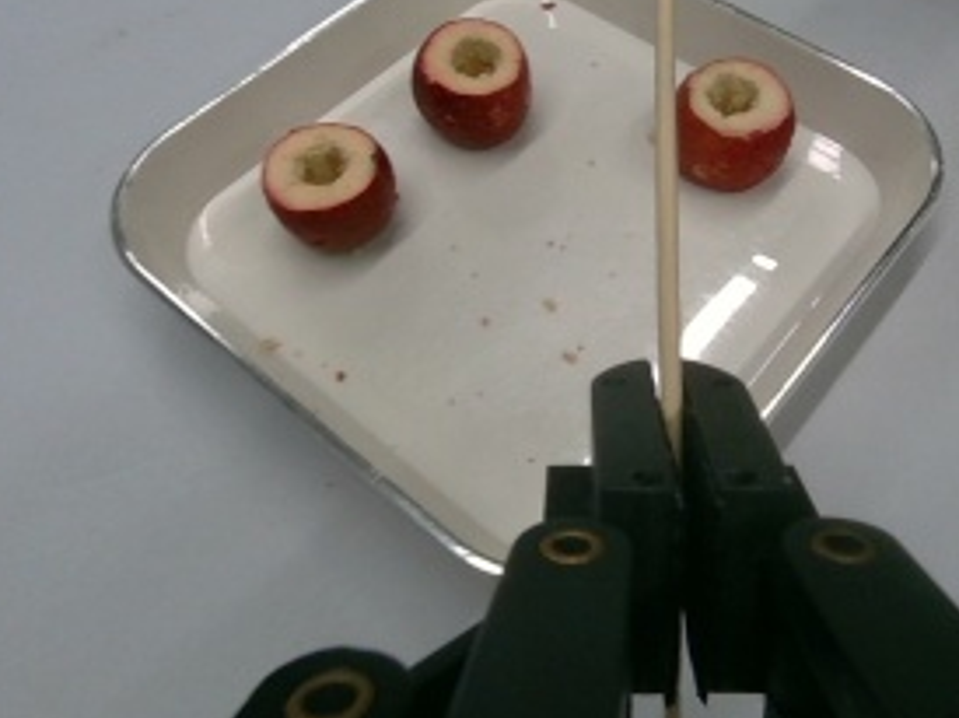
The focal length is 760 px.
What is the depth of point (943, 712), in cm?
4.9
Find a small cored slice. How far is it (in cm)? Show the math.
Location: (327, 166)
Endpoints: (264, 187), (393, 187)
Apparent size = 393 − 264 = 129 px
Actual size ≈ 2.8 cm
Depth = focal length × actual size / apparent size = 760 × 2.8 / 129 = 16.5 cm
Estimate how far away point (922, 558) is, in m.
0.150
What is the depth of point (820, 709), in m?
0.063
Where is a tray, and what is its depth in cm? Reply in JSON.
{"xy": [435, 341], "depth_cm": 17.0}
